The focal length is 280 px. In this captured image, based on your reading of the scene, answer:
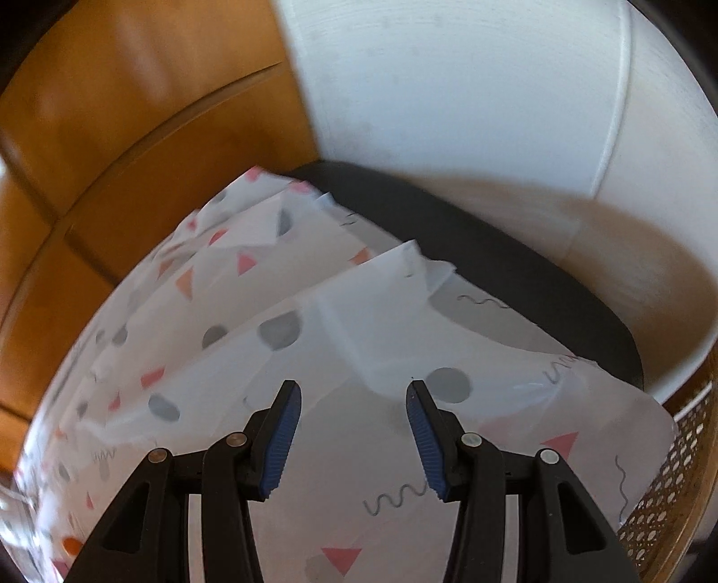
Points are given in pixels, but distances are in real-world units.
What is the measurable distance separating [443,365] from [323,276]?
0.474 ft

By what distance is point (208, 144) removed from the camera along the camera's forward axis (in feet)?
0.94

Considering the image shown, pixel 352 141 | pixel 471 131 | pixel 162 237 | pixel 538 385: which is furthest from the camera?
pixel 352 141

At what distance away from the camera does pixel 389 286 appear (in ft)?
0.61

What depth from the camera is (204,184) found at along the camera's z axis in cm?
32.0

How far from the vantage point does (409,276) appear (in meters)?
0.20

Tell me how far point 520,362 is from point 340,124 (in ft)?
1.28

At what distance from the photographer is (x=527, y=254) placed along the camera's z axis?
0.23 m

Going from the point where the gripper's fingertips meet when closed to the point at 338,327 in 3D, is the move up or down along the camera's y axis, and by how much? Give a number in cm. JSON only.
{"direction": "up", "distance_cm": 2.7}

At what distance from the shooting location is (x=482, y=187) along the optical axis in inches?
9.99

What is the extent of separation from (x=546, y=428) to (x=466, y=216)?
9.00 inches

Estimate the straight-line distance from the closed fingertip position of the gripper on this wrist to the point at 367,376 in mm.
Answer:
50

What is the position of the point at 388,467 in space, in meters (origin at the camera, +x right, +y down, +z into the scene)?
(0.024, 0.104, 0.163)

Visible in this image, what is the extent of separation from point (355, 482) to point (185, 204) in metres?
0.39

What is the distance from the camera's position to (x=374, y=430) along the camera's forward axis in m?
0.18

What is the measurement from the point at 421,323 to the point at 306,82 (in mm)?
397

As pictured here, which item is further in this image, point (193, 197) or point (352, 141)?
point (352, 141)

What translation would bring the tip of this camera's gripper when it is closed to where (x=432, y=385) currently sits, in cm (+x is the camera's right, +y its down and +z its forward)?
(4.7, 0.7, 3.0)

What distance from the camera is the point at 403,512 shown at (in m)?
0.14

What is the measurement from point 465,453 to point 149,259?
411mm

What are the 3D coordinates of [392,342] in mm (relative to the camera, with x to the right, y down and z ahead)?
(25, 19, 174)

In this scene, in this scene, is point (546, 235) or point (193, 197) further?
point (193, 197)

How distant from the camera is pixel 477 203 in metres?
0.28

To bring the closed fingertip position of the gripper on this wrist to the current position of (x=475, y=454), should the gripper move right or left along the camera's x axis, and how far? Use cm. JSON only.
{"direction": "right", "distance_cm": 3.4}

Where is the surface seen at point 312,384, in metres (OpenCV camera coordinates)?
(-0.029, 0.051, 0.189)

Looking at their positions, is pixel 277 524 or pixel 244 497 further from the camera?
pixel 277 524

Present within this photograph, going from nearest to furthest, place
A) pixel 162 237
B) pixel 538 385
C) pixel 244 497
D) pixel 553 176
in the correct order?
pixel 244 497
pixel 538 385
pixel 553 176
pixel 162 237
